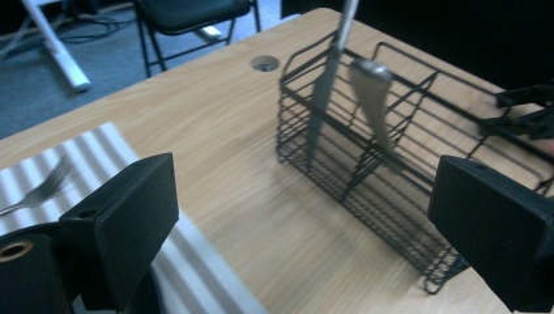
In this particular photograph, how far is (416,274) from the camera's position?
267 millimetres

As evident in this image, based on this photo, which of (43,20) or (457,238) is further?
(43,20)

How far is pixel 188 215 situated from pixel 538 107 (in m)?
0.523

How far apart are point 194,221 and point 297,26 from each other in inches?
17.35

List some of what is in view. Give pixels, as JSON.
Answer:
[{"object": "rack", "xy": [392, 190]}]

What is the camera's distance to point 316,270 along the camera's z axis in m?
0.267

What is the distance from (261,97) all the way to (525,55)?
113.1 centimetres

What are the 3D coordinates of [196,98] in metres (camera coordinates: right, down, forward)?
(-0.118, -0.085, 0.414)

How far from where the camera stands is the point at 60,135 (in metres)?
0.361

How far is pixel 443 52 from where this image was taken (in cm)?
122.8

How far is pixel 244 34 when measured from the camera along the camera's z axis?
168.7cm

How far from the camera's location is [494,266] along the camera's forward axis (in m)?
0.070

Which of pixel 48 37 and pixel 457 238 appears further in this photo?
pixel 48 37

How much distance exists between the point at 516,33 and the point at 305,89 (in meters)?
1.050

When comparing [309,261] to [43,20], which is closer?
[309,261]

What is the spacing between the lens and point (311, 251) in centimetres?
27.8

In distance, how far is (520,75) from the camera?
1.058 meters

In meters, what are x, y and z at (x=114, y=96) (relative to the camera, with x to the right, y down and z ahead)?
(-0.237, -0.089, 0.411)
